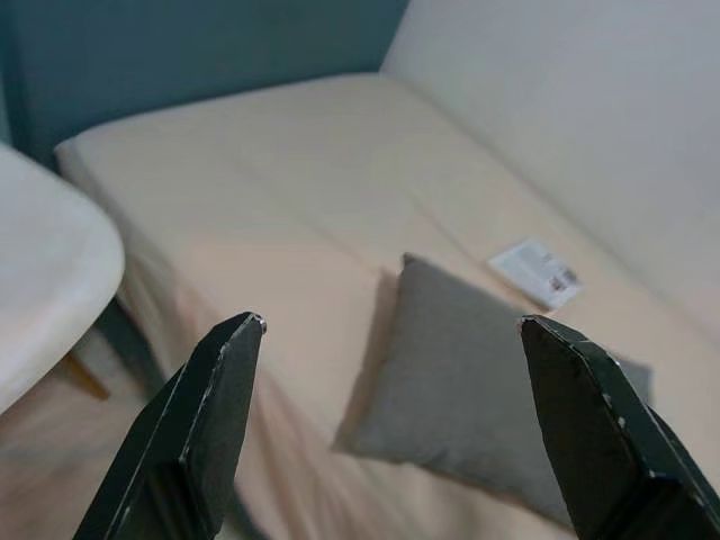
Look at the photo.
[request] Let me know the depth of point (456, 398). I need it in cm.
[reply] 49.9 cm
[request] What is the distance between the camera and the pillow at pixel (478, 388) (cm)? If it isn't there, say "null".
[reply] 51.3 cm
[request] How far away does point (420, 425) sit from the point where this was shot (cm)?
[reply] 47.9 cm
